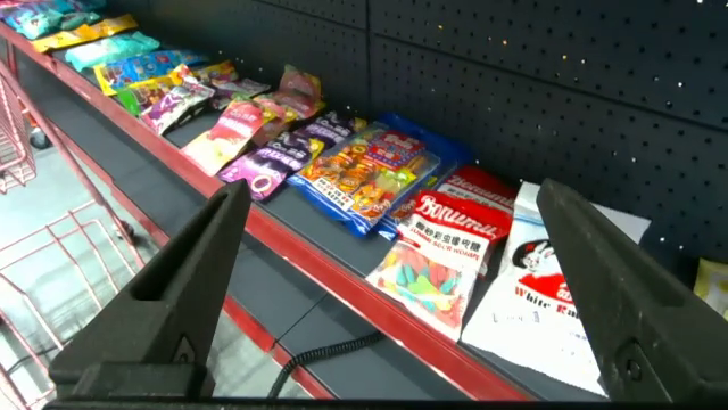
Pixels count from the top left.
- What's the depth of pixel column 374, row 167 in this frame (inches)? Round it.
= 22
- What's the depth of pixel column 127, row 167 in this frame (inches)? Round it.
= 50
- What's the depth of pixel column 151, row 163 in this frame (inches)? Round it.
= 50
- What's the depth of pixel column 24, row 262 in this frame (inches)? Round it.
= 43
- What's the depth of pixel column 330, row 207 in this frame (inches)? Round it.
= 21
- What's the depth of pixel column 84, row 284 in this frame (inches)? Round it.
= 41
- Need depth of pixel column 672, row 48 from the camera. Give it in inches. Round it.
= 15
